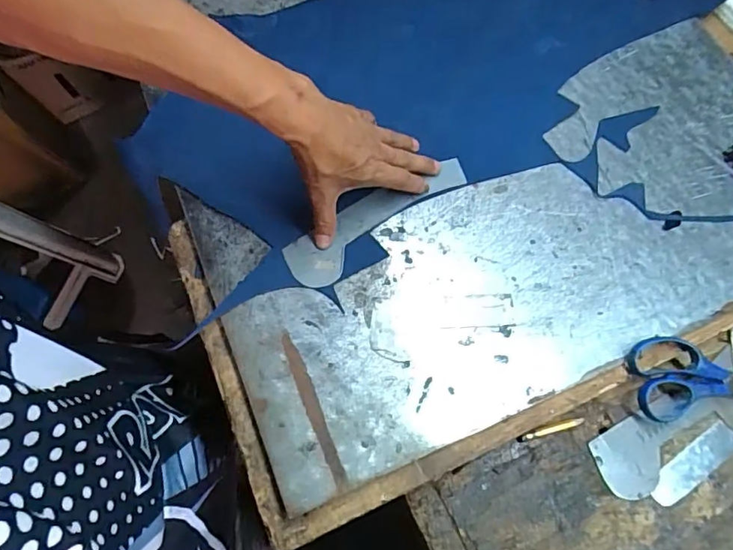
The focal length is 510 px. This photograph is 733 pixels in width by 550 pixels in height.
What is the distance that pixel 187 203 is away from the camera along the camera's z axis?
50.7 cm

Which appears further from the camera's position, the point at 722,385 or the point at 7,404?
the point at 722,385

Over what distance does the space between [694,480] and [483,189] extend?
320 millimetres

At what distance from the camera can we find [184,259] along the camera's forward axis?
1.624ft

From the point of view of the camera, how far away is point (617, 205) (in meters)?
0.520

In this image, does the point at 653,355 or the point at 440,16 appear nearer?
the point at 653,355

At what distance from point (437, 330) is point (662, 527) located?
247mm

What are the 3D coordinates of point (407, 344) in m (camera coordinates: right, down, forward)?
(0.037, 0.062, 0.459)

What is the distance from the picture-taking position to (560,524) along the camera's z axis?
0.435 meters

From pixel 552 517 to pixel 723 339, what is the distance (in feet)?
0.774

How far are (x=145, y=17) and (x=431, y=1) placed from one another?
0.417 meters

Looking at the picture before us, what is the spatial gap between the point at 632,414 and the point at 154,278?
1289mm

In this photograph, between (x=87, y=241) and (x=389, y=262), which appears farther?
(x=87, y=241)

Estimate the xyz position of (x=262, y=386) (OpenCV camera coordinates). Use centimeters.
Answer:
(-8.9, 9.5, 43.9)

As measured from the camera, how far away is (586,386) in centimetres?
45.3

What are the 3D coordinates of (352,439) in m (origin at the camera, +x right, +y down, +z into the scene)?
(-0.011, 0.135, 0.423)

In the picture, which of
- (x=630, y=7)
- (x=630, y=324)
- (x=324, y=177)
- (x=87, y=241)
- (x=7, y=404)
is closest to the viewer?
(x=7, y=404)

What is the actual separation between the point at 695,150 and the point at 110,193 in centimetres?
145.9

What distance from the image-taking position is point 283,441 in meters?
0.420

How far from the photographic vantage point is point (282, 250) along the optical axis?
1.608 feet

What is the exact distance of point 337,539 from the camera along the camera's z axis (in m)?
1.132

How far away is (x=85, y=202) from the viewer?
59.04 inches

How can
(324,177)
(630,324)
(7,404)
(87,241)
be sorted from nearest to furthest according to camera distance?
(7,404), (324,177), (630,324), (87,241)
